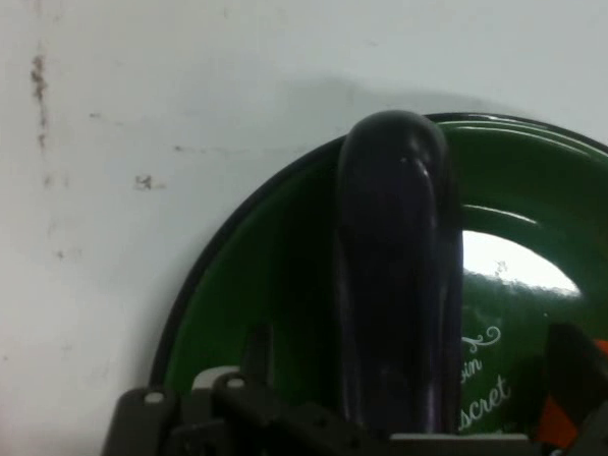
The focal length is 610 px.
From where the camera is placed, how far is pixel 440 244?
187 mm

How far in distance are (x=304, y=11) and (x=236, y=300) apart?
0.130m

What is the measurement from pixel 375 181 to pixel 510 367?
103 mm

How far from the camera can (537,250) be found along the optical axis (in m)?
0.249

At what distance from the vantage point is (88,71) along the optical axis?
255 mm

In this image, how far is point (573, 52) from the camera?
274 millimetres

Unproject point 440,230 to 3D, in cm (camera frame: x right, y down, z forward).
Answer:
(4.1, 0.1, 18.7)

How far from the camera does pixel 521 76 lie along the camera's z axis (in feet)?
0.886

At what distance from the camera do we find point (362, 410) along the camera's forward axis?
0.635ft

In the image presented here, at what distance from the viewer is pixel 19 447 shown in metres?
0.226

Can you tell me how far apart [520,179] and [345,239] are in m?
0.091

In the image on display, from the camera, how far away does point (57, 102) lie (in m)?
0.251

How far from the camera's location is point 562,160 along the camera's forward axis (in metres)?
0.239

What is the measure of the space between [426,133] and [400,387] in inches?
3.11

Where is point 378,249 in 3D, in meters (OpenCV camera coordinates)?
(0.023, 0.007, 0.189)

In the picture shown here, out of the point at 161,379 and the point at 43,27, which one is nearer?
the point at 161,379

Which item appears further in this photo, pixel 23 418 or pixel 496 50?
pixel 496 50

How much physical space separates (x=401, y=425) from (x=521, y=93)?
0.157 m

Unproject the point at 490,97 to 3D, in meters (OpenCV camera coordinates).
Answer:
(0.080, -0.057, 0.267)

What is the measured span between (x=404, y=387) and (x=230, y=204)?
0.339ft

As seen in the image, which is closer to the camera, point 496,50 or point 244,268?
point 244,268
